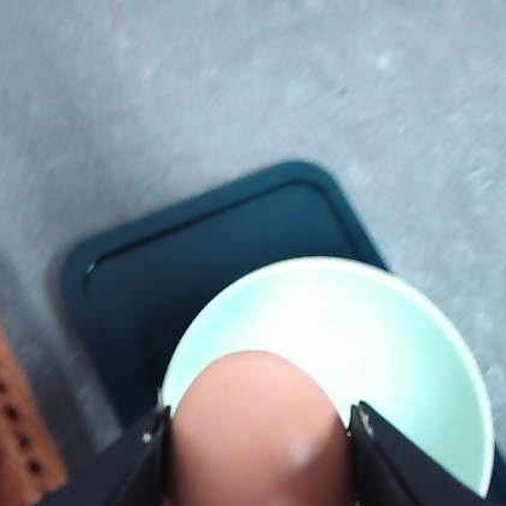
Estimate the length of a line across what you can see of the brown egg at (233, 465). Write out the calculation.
True size: about 3.8 cm
Edges: (168, 465), (350, 465)
Size in pixels = 350 - 168 = 182 px
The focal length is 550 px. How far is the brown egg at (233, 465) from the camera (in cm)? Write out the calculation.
Distance = focal length * true size / size in pixels = 550 * 3.8 / 182 = 11.5 cm
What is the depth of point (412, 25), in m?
0.39
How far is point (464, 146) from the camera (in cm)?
35.6
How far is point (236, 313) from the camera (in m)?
0.25
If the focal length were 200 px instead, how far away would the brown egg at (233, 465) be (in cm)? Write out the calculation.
Distance = focal length * true size / size in pixels = 200 * 3.8 / 182 = 4.2 cm
